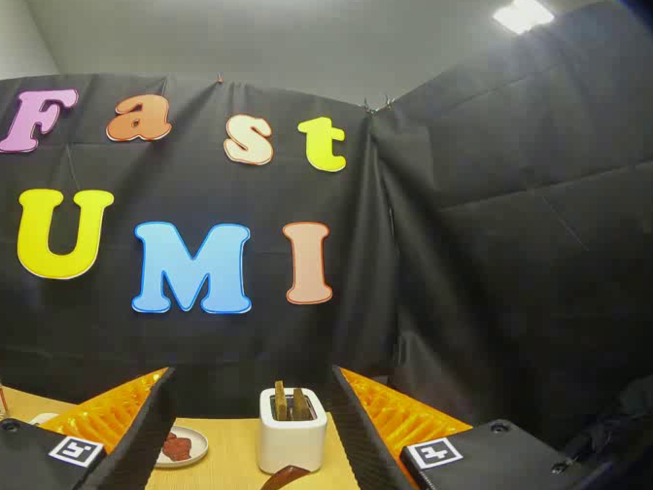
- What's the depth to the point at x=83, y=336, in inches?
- 27.3 inches
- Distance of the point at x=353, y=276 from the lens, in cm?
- 110.6 centimeters
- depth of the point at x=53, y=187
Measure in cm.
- 71.2 centimeters
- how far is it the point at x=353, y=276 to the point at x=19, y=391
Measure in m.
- 1.224 meters
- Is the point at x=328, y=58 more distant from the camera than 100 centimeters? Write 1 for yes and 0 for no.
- 1
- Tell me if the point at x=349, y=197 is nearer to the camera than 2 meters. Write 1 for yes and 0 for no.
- 1
